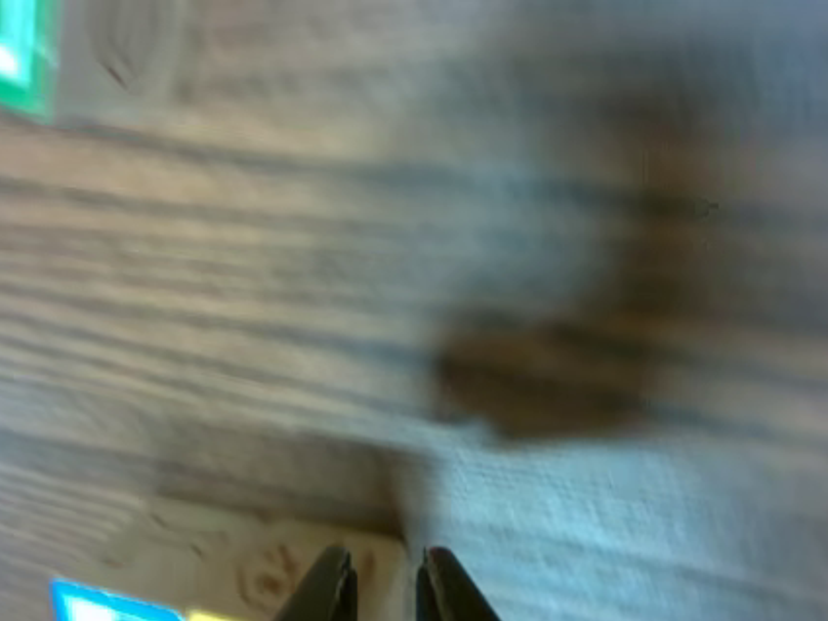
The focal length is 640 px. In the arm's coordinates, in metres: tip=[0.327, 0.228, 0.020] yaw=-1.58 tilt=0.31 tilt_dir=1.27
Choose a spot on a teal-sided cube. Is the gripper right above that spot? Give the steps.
Teal-sided cube: at (69, 59)
Spot straight below the gripper: (425, 489)
Offset right in the picture ≈ -0.068 m
Offset up in the picture ≈ 0.076 m
Picture right, in the arm's axes = (cos(yaw), sin(yaw)) = (cos(-1.58), sin(-1.58)) = (-0.009, -1.000)
Picture up, in the arm's axes = (-sin(yaw), cos(yaw)) = (1.000, -0.009)
Move = offset right · picture right + offset up · picture up = -0.068 · (-0.009, -1.000) + 0.076 · (1.000, -0.009) = (0.077, 0.067) m
New position = tip + move = (0.327, 0.228) + (0.077, 0.067) = (0.404, 0.295) m
Length of the move = √(0.077² + 0.067²) = 0.102 m
Lined up (within 0.02 m)? 0.102 ≥ 0.02, so no
